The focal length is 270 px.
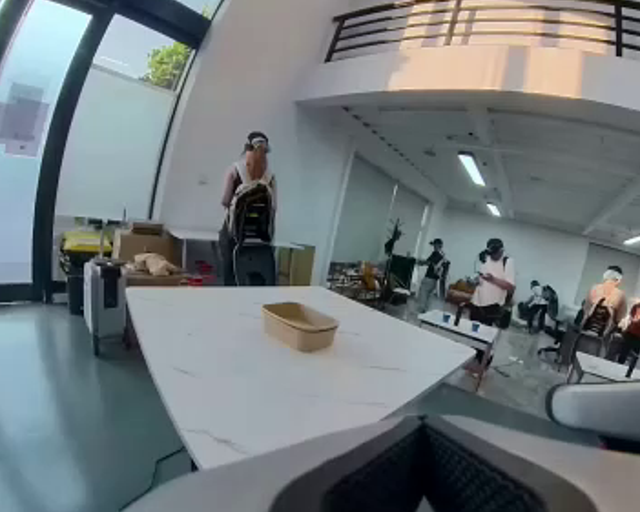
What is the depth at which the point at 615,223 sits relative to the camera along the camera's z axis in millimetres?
3003

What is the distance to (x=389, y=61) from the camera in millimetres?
2440

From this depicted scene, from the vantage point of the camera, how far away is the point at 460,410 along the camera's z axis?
1598 mm

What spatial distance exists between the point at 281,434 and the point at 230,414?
7.4 cm

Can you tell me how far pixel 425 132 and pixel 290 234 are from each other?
2.36 m

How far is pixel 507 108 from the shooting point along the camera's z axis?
87.85 inches

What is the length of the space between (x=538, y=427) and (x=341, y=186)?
382.1 cm

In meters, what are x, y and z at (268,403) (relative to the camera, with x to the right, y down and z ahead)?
(-0.081, 0.204, 0.371)

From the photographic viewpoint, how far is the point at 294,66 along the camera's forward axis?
122.52 inches

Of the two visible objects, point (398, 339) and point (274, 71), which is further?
point (274, 71)

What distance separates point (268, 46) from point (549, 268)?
5360 mm

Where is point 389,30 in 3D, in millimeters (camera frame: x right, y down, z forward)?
(604, -2659, 2726)

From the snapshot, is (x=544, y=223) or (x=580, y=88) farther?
(x=544, y=223)

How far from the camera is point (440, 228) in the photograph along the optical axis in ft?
16.00

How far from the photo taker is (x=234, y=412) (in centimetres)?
34.1

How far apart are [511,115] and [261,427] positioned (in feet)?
10.91

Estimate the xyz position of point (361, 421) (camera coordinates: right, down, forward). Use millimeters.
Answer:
(47, 233, 346)

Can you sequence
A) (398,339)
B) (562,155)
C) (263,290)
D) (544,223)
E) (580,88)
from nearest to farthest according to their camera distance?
(398,339) → (263,290) → (580,88) → (562,155) → (544,223)

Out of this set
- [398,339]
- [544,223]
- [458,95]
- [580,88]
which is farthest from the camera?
[544,223]

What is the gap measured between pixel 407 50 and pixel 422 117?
1.06m

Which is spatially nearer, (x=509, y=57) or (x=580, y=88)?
(x=580, y=88)

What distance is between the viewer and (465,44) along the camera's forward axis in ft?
6.76

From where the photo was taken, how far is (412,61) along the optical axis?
88.76 inches
